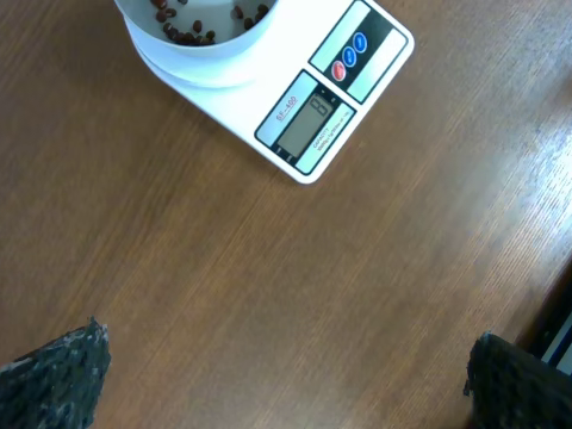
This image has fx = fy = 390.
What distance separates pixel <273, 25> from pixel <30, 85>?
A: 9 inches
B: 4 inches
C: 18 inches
A
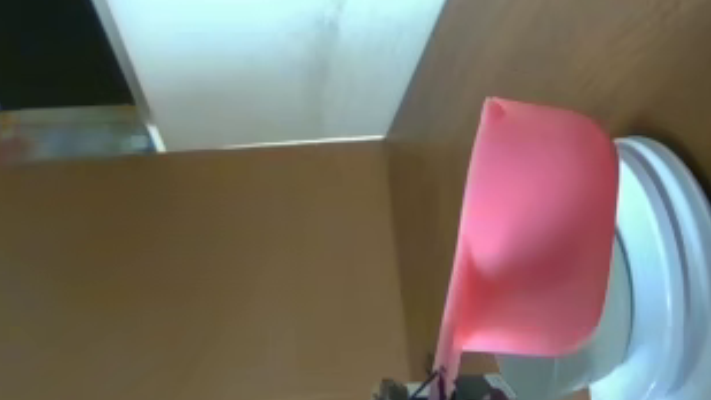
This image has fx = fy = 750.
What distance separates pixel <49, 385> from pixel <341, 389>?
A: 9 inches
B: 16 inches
B
